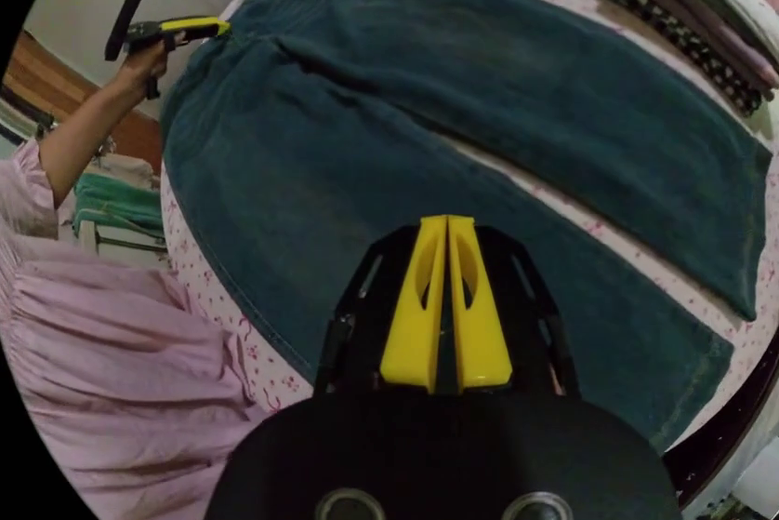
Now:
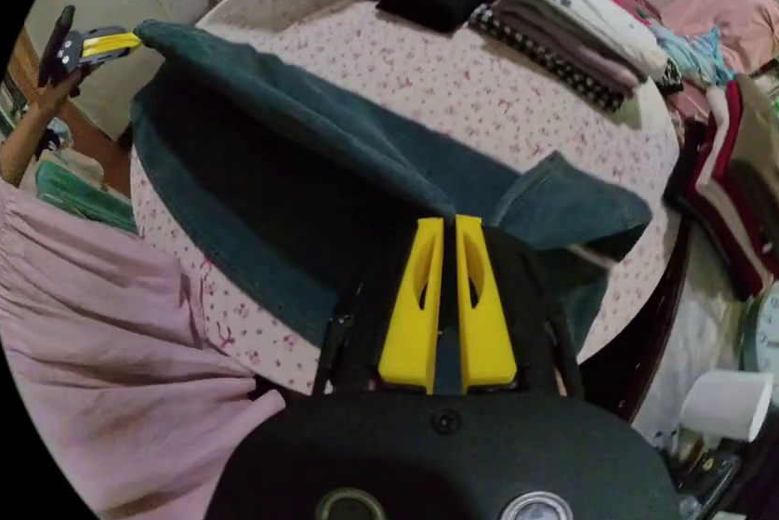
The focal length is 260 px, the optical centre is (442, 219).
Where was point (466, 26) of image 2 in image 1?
out of view
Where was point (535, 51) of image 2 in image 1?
[665, 22]
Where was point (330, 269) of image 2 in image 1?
hidden
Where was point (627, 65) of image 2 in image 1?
[770, 58]
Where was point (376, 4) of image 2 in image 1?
out of view
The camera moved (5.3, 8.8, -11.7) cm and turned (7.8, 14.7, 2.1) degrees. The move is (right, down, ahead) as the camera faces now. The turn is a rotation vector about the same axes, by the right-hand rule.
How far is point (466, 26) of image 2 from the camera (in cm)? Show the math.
Match in image 1: out of view, so can't triangulate
Depth by eye ≈ 49.7 cm
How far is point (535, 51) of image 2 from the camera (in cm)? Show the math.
Match in image 1: (665, 22)
Lens distortion: too large to triangulate
Depth by eye ≈ 47.3 cm
